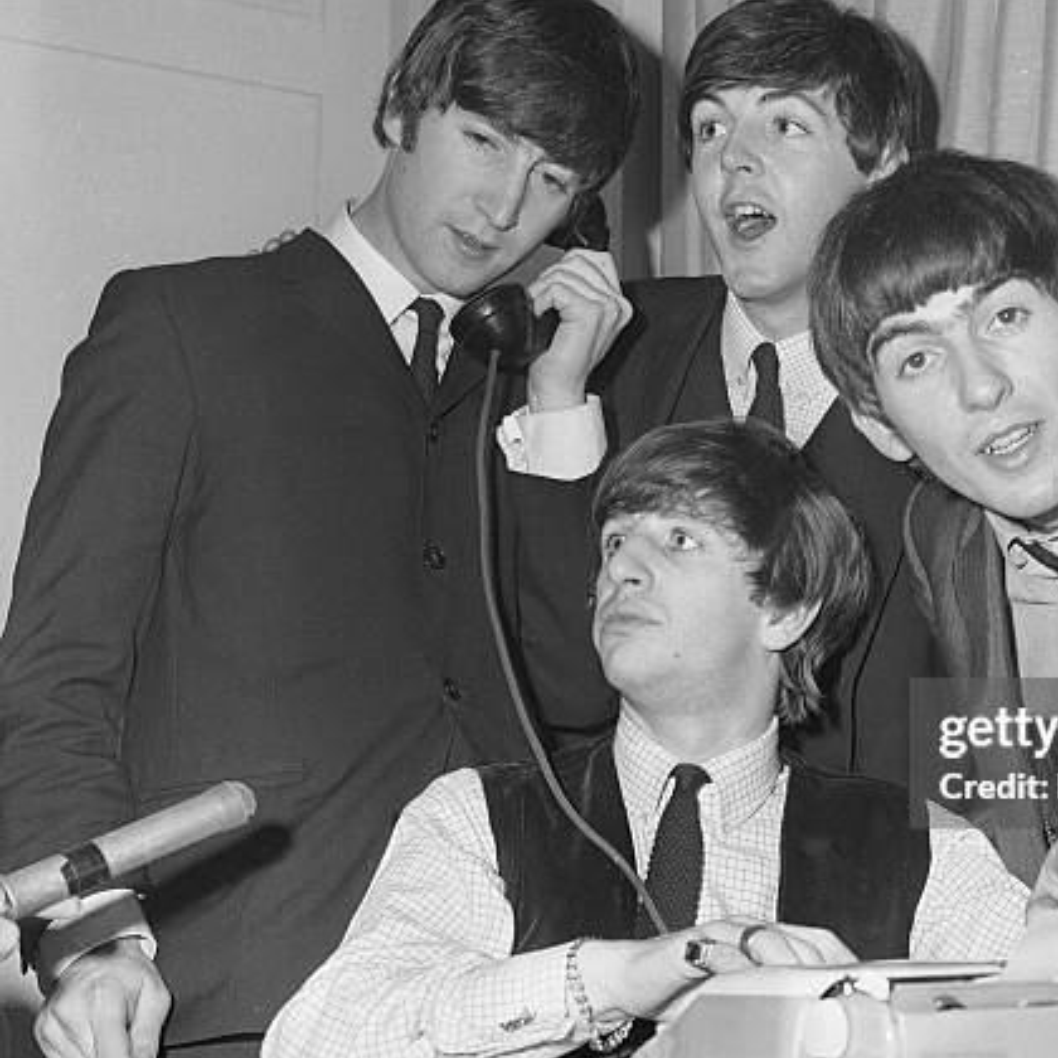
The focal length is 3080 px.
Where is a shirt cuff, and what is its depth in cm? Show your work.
Pixel: (89, 930)
Edges: (34, 953), (142, 910)
Apparent size = √((142 − 34)² + (953 − 910)²) = 116 px
Actual size ≈ 9.1 cm
Depth = focal length × actual size / apparent size = 3080 × 9.1 / 116 = 241.6 cm
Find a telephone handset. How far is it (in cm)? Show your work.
Pixel: (512, 301)
Edges: (479, 356), (603, 200)
Apparent size = √((603 − 479)² + (356 − 200)²) = 199 px
Actual size ≈ 17.2 cm
Depth = focal length × actual size / apparent size = 3080 × 17.2 / 199 = 266.2 cm
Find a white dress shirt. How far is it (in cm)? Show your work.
Pixel: (520, 1013)
Edges: (270, 1029), (966, 824)
Apparent size = √((966 − 270)² + (1029 − 824)²) = 726 px
Actual size ≈ 49.5 cm
Depth = focal length × actual size / apparent size = 3080 × 49.5 / 726 = 210.0 cm
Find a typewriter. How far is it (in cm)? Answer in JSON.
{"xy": [986, 1036], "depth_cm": 168.5}
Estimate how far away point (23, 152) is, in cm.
349.6
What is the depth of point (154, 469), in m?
2.541
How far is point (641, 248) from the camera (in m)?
3.511
